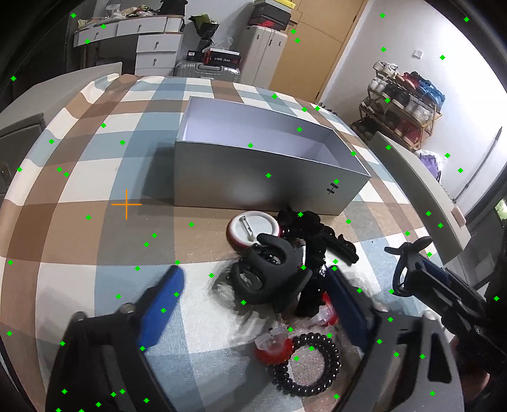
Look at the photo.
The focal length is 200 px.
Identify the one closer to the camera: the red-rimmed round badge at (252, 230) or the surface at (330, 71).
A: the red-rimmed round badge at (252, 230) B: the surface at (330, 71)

A

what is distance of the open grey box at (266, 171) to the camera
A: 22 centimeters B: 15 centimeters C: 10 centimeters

B

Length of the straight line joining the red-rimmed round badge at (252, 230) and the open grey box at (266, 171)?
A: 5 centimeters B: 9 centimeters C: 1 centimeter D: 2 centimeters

A

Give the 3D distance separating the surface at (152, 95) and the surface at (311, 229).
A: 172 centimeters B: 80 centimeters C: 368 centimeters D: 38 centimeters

D

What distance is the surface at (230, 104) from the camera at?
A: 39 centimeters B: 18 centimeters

B

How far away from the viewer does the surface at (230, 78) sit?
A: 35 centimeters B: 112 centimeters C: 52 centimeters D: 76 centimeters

B

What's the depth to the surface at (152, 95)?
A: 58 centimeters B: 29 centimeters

B

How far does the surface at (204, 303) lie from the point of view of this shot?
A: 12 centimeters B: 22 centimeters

A

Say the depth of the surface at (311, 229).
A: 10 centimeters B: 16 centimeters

B

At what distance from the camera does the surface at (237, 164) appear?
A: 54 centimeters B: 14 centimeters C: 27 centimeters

B

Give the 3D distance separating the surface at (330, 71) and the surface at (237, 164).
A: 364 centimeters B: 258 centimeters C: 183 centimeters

B

